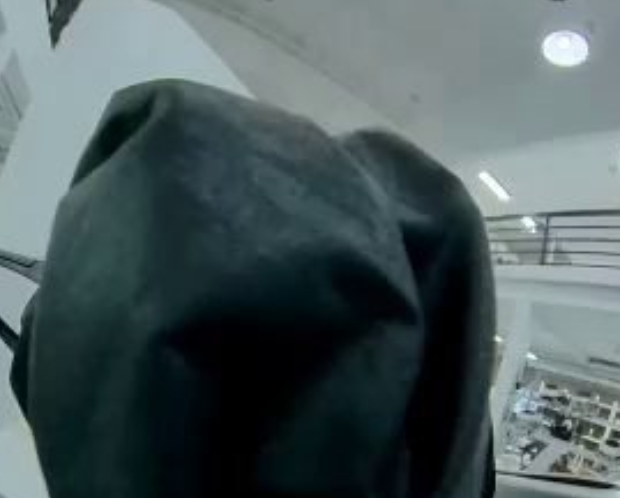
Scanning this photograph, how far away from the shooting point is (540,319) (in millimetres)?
4603

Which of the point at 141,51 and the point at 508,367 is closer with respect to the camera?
the point at 141,51

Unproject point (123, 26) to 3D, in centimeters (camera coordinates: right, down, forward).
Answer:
(-159.5, -214.3, 281.7)

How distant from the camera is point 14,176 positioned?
2.260 m

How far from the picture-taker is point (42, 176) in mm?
2378

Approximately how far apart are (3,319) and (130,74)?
8.267ft

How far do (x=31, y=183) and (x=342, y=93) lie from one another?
6456 mm

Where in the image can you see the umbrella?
(259, 376)

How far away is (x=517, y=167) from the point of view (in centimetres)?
734.2

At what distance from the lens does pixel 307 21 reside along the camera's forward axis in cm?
602.0

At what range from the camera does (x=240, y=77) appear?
293.75 inches

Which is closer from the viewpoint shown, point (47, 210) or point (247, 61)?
point (47, 210)

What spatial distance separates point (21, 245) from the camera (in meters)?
2.237

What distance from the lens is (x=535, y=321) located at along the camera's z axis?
456.2 cm

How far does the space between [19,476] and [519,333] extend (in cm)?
536.9

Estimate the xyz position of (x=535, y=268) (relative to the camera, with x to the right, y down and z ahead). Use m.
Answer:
(3.140, 0.143, 4.576)

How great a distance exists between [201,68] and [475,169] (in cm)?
681.3
